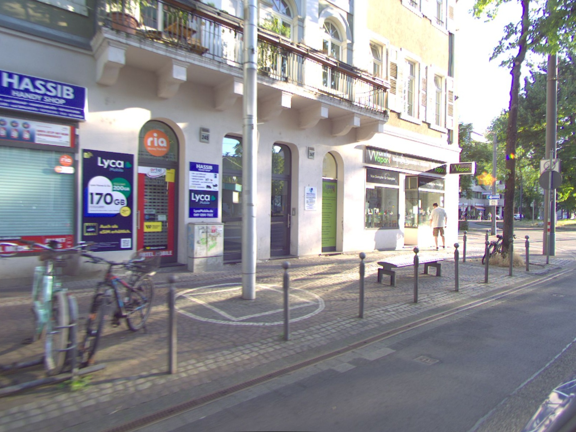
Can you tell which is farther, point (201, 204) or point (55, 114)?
point (201, 204)

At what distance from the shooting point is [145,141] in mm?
8049

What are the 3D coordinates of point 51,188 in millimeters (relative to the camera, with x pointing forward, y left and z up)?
(6646, 4490, 497)

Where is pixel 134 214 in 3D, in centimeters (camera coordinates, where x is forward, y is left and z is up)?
(762, 332, 4)

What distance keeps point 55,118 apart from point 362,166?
9.27 m

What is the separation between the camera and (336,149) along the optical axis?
11888 millimetres

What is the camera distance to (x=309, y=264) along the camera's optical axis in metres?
9.59

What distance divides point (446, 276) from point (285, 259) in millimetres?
4124

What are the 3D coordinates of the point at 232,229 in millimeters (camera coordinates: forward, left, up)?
(10774, 1667, -379)

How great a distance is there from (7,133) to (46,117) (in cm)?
69

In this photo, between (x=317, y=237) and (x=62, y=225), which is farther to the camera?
(x=317, y=237)

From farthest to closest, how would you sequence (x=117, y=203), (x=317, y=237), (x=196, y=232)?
(x=317, y=237)
(x=196, y=232)
(x=117, y=203)

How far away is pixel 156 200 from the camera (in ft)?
28.2

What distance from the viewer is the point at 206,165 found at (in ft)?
28.6

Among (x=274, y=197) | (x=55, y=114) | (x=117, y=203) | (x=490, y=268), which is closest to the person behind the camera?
(x=55, y=114)

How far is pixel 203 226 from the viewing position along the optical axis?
829 cm

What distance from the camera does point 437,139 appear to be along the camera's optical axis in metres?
15.9

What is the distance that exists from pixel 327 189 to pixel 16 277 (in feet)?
28.4

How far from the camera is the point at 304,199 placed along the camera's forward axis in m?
10.9

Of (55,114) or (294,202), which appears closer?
(55,114)

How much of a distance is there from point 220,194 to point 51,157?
3.67 meters

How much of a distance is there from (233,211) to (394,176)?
6.73 meters

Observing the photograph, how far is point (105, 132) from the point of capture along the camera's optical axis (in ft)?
23.6
